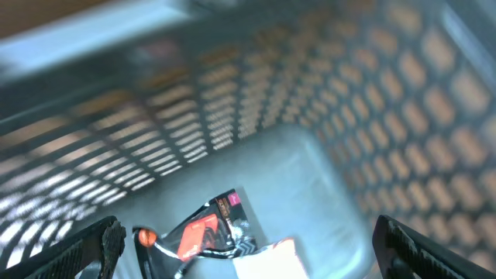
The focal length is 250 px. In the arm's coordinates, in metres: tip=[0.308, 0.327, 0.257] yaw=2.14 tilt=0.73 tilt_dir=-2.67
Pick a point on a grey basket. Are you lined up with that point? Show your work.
Grey basket: pixel (367, 70)
Spot straight below the gripper: (231, 216)
Gap right in the image: about 0.104 m
Gap up in the image: about 0.118 m
Image right, in the arm's axes = (cos(yaw), sin(yaw)) = (cos(2.14), sin(2.14)) = (-0.539, 0.842)
Image up, in the arm's axes = (-sin(yaw), cos(yaw)) = (-0.842, -0.539)
Move = gap right * image right + gap up * image up = 0.104 * (-0.539, 0.842) + 0.118 * (-0.842, -0.539) = (-0.155, 0.024) m
Target = tip + move = (0.308, 0.327) + (-0.155, 0.024) = (0.153, 0.351) m
Length of the move = sqrt((-0.155)^2 + 0.024^2) = 0.157 m
Lined up (within 0.02 m)? 0.157 >= 0.02, so no
